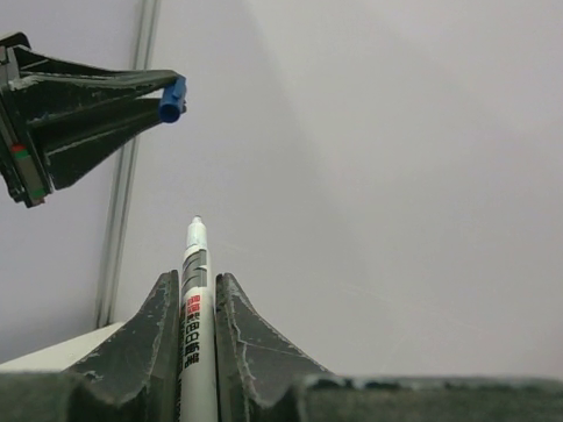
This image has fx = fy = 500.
Along the viewing direction, how far away is the spot at pixel 169,345? Answer in a sentence.
The spot at pixel 169,345 sits 9.2cm from the camera.
If you measured from the camera, how much farther would the spot at pixel 321,134 be than the spot at pixel 144,358? Answer in a sentence.
The depth of the spot at pixel 321,134 exceeds that of the spot at pixel 144,358 by 74.3cm.
I want the one farther from the camera, the spot at pixel 365,328 or the spot at pixel 63,164. Answer in a sentence.
Of the spot at pixel 365,328 and the spot at pixel 63,164, the one sitting further away is the spot at pixel 365,328.
Tell me if the spot at pixel 340,184 is nearer to the camera than 110cm.
yes
Depth of the spot at pixel 296,50 from the viewer? Answer in a sentence.
The photo places the spot at pixel 296,50 at a depth of 83.1cm.
Measure how far the spot at pixel 169,345 and the spot at pixel 321,134 are from each other. Answer in a sentence.
A string stretched from the spot at pixel 169,345 to the spot at pixel 321,134 would measure 74.9cm.
